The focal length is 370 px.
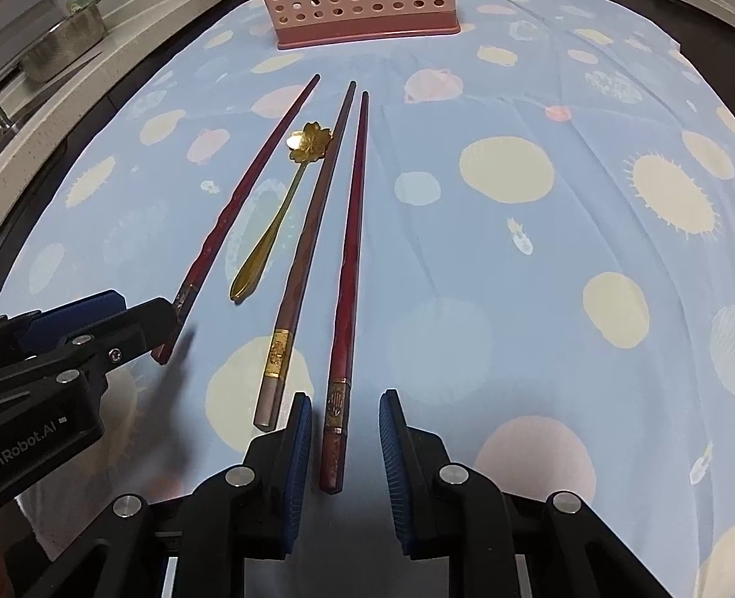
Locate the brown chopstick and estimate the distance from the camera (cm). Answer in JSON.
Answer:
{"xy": [310, 245], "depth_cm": 17.0}

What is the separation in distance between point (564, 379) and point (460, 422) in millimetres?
42

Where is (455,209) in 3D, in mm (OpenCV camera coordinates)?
(41, -42, 169)

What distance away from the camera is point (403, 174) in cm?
18.6

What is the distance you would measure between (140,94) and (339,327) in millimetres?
416

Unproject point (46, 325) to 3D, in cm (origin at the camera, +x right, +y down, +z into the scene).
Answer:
(-13.7, 1.0, 11.7)

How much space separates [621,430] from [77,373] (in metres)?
0.172

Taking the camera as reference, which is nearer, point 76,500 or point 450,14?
point 76,500

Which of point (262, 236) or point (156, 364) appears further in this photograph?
point (262, 236)

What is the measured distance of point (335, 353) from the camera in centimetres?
14.1

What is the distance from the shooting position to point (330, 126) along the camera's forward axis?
21.8 cm

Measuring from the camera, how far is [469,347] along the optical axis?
0.135 m

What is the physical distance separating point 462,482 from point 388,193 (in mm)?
141

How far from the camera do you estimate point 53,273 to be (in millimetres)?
208

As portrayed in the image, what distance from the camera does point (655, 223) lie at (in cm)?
14.8

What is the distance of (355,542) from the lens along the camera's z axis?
4.13 inches

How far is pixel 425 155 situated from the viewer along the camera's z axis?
0.191 m

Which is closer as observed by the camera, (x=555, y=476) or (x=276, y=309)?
(x=555, y=476)
